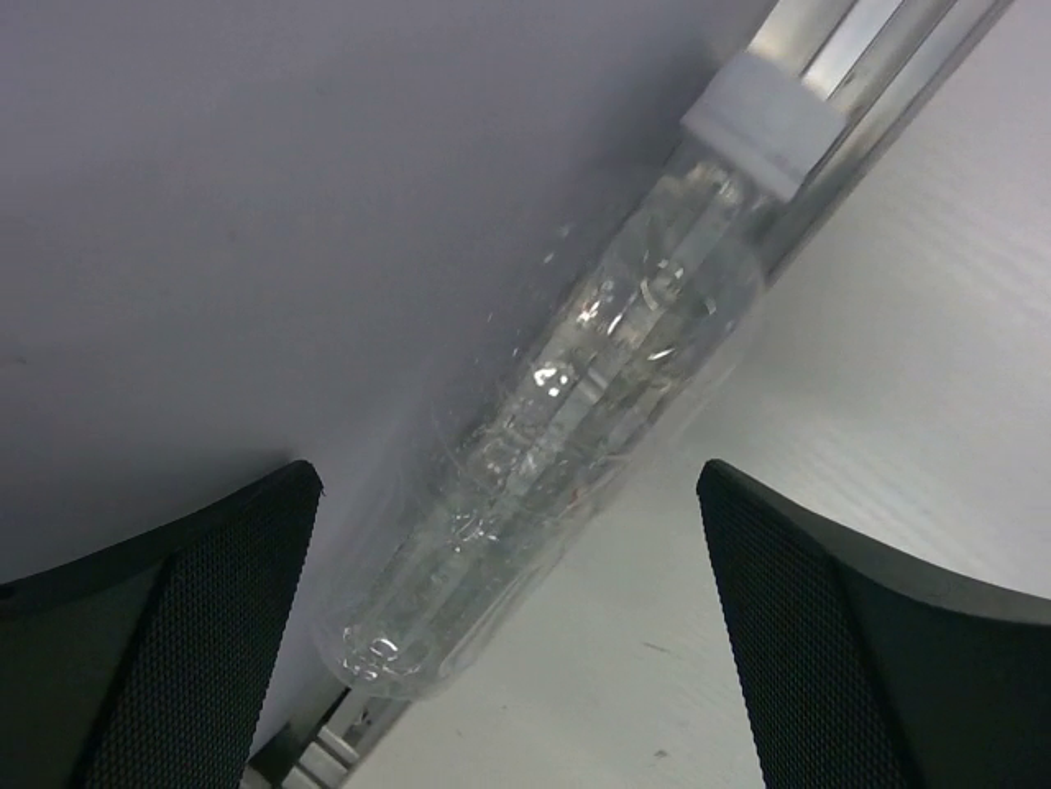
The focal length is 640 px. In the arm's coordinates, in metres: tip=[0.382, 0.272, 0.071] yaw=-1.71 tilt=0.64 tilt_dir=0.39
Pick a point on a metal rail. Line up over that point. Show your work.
Metal rail: at (854, 66)
Where the gripper would land: (576, 424)
Offset right in the picture ≈ 0.067 m
Offset up in the picture ≈ 0.099 m
Picture right, in the arm's axes = (cos(yaw), sin(yaw)) = (cos(-1.71), sin(-1.71)) = (-0.139, -0.990)
Picture up, in the arm's axes = (-sin(yaw), cos(yaw)) = (0.990, -0.139)
Move = offset right × picture right + offset up × picture up = 0.067 × (-0.139, -0.990) + 0.099 × (0.990, -0.139) = (0.089, -0.080) m
New position = tip + move = (0.382, 0.272) + (0.089, -0.080) = (0.471, 0.192) m
Distance to move = √(0.089² + (-0.080)²) = 0.120 m
Lined up already (within 0.02 m)? 0.120 ≥ 0.02, so no
